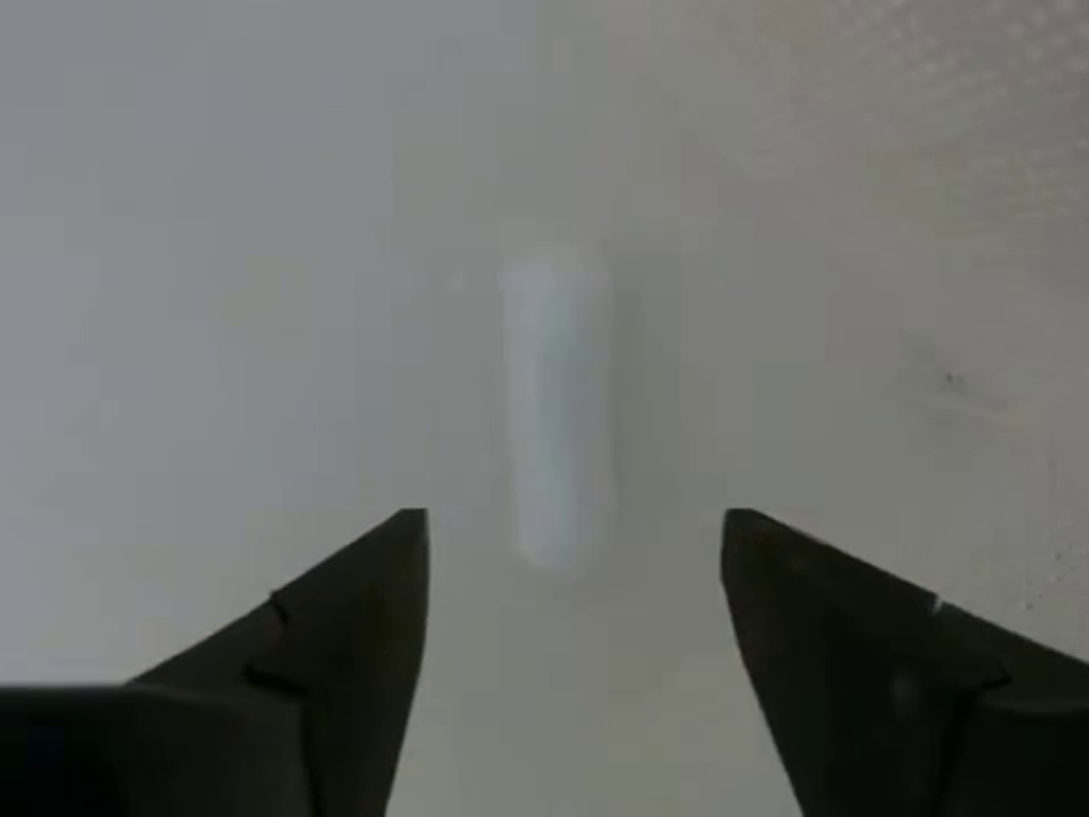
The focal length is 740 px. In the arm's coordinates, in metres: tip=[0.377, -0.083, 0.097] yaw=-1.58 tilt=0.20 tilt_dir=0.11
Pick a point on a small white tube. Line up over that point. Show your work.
Small white tube: pixel (563, 409)
Spot straight below the gripper: (549, 422)
Offset right in the image ≈ 0.004 m
Offset up in the image ≈ 0.004 m
Image right, in the arm's axes = (cos(yaw), sin(yaw)) = (cos(-1.58), sin(-1.58)) = (-0.009, -1.000)
Image up, in the arm's axes = (-sin(yaw), cos(yaw)) = (1.000, -0.009)
Move = offset right * image right + offset up * image up = 0.004 * (-0.009, -1.000) + 0.004 * (1.000, -0.009) = (0.004, -0.004) m
Target = tip + move = (0.377, -0.083) + (0.004, -0.004) = (0.381, -0.087) m
Length of the move = sqrt(0.004^2 + (-0.004)^2) = 0.006 m
Lined up before the move (within 0.02 m)? 0.006 < 0.02, so yes
